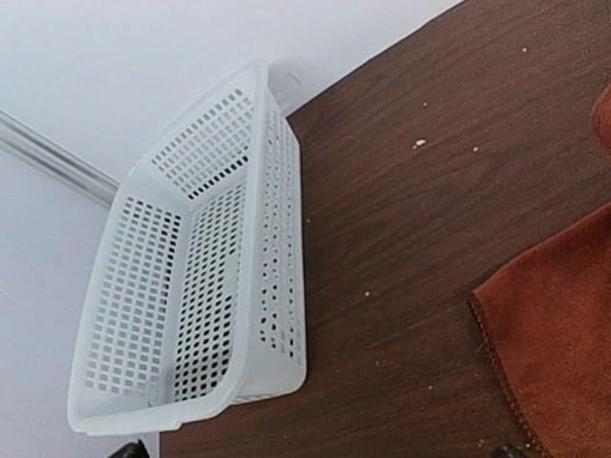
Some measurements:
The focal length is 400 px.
Query: Compute the depth of the spot at (325, 70) in camera coordinates. Give it in metres. Tell me briefly.
Result: Close to 0.470 metres.
Query: In this image, which is closer: the spot at (219, 73) or the spot at (493, 181)? Tell me briefly.
Result: Closer: the spot at (493, 181)
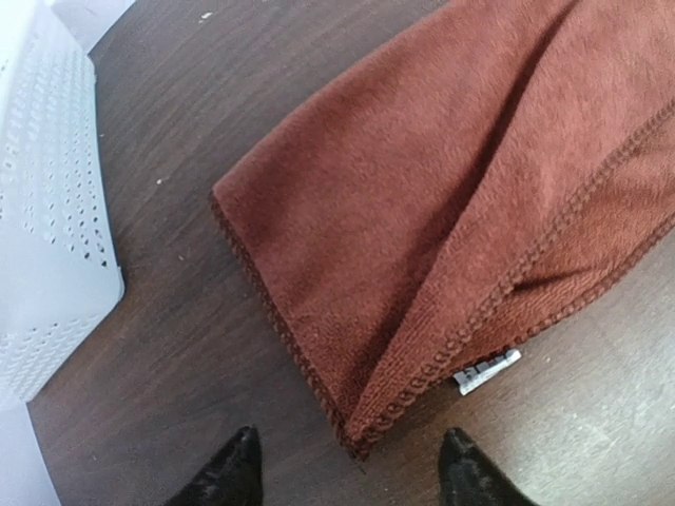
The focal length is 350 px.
Query: Compute the depth of the spot at (316, 15) in camera coordinates. Give it in metres. Tell me briefly.
Result: Close to 0.173 metres.
Query: In this image, which is closer: the spot at (371, 50) or the spot at (345, 378)? Tell me briefly.
Result: Closer: the spot at (345, 378)
